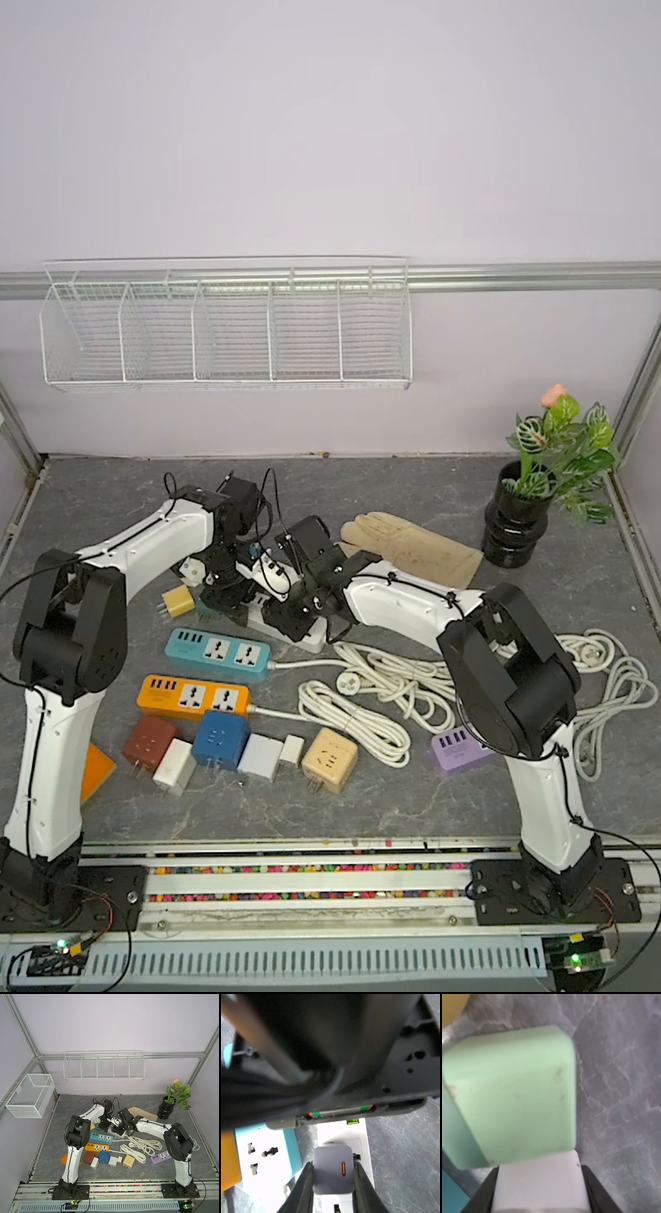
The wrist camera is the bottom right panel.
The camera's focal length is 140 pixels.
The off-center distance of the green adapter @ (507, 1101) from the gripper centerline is 8 mm to the left.
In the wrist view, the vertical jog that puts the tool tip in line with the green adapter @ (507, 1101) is 70 mm up.
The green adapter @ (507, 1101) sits 38 mm from the camera.
